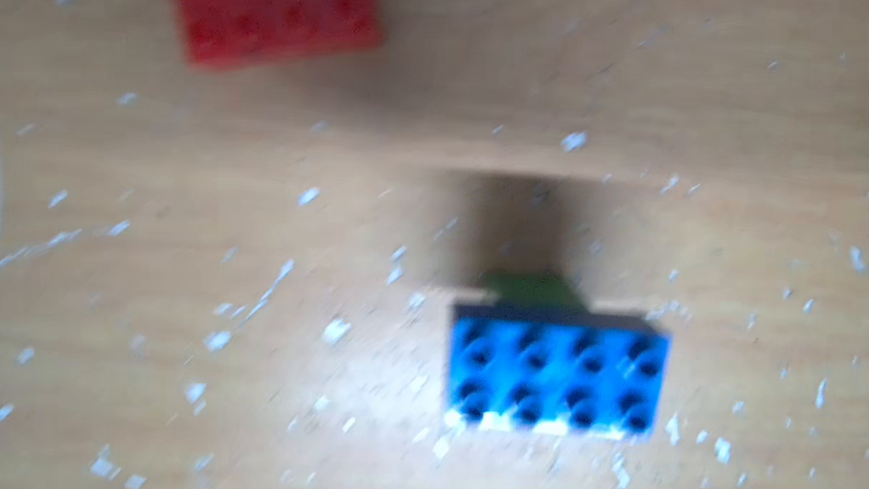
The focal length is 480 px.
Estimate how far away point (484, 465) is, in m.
0.212
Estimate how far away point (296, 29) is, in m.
0.150
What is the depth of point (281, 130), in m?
0.175
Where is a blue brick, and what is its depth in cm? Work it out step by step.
Pixel: (554, 371)
Edge pixels: (449, 362), (661, 380)
Apparent size = √((661 - 449)² + (380 - 362)²) = 213 px
Physical size ≈ 5.8 cm
Distance from the camera = focal length · physical size / apparent size = 480 · 5.8 / 213 = 13.1 cm
